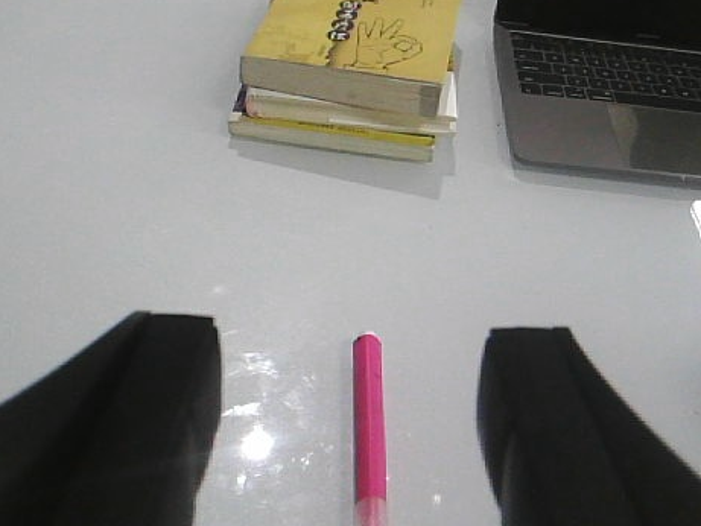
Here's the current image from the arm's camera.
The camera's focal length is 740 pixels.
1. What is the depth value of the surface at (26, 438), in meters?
0.080 m
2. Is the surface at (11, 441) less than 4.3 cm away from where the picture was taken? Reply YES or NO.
NO
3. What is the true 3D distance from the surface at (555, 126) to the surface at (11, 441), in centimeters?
55.6 cm
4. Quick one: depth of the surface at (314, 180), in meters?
0.526 m
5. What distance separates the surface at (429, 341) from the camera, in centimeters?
43.8 cm
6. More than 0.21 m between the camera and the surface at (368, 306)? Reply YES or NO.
YES
